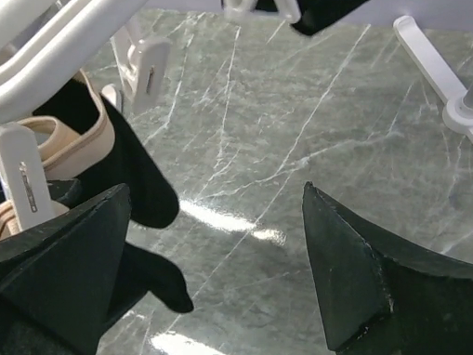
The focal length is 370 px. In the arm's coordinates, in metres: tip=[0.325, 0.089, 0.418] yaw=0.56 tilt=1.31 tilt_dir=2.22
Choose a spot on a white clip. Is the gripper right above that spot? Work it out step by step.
White clip: at (14, 149)
Where the gripper would land: (315, 277)
Offset right in the picture: about -0.071 m
Offset up in the picture: about 0.013 m
Picture right, in the arm's axes = (cos(yaw), sin(yaw)) = (cos(0.56), sin(0.56)) = (0.847, 0.531)
Picture up, in the arm's axes = (-sin(yaw), cos(yaw)) = (-0.531, 0.847)
Move = offset right * picture right + offset up * picture up = -0.071 * (0.847, 0.531) + 0.013 * (-0.531, 0.847) = (-0.067, -0.027) m
New position = tip + move = (0.325, 0.089) + (-0.067, -0.027) = (0.258, 0.062) m
Length of the move = sqrt((-0.067)^2 + (-0.027)^2) = 0.072 m
Lined up (within 0.02 m)? 0.072 >= 0.02, so no
